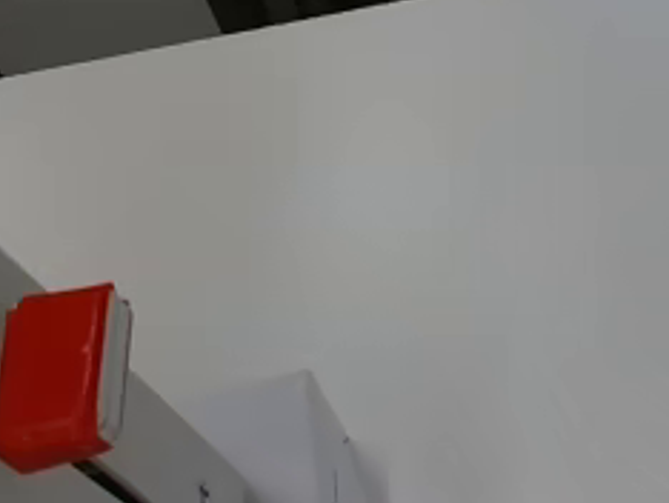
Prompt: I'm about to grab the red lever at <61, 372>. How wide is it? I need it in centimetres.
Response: ~2.1 cm

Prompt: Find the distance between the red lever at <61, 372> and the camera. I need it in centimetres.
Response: ~15.4 cm

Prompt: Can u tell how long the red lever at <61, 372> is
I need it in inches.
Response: ~1.3 in

